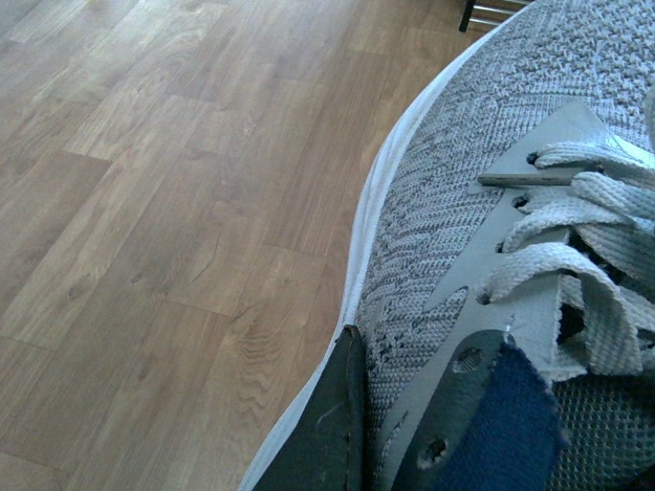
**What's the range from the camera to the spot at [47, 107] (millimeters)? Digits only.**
862

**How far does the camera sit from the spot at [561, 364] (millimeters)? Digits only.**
72

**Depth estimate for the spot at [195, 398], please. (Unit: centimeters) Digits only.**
55.3

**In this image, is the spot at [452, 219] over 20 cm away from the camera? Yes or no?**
No

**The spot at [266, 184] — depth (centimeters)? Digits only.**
74.5

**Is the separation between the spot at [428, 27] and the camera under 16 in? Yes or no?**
No

